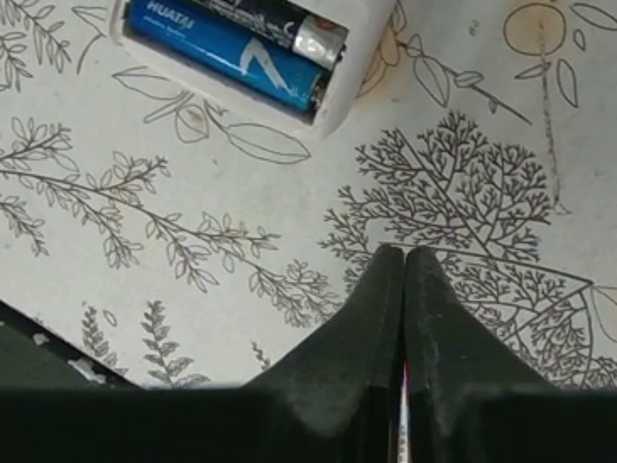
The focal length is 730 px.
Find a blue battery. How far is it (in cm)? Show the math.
Pixel: (171, 21)
Edges: (132, 3), (319, 92)
Size in the image = sqrt((319 - 132)^2 + (92 - 3)^2) = 207 px
Physical size ≈ 4.3 cm
Distance from the camera = focal length * physical size / size in the image = 730 * 4.3 / 207 = 15.2 cm
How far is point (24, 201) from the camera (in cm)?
18.8
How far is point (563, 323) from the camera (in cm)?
17.3
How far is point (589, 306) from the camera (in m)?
0.171
